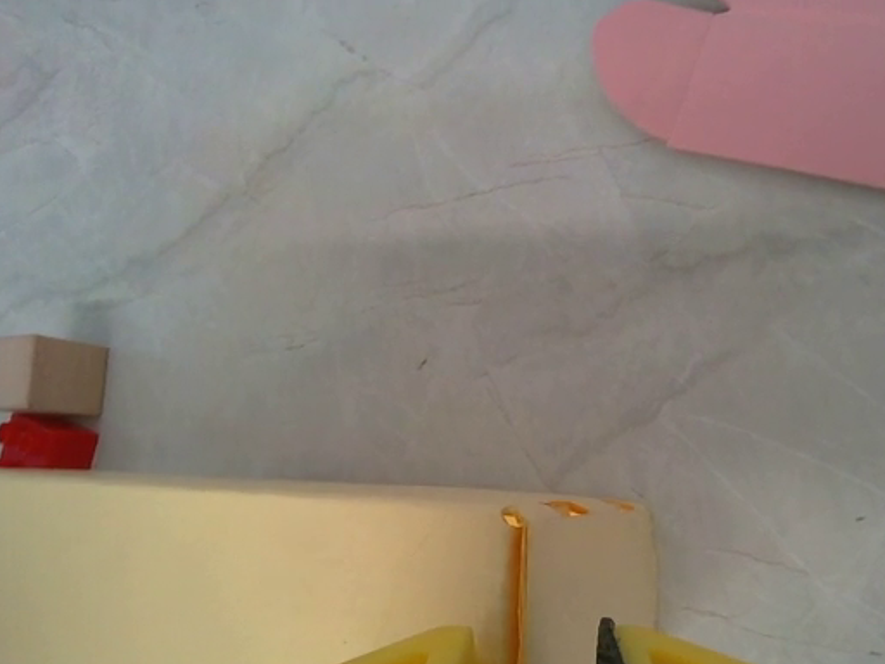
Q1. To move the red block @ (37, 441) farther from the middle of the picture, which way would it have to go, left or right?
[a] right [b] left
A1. [b] left

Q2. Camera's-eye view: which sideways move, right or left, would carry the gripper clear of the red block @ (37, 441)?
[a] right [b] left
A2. [a] right

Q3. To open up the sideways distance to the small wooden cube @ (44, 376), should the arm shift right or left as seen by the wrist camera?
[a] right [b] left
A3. [a] right

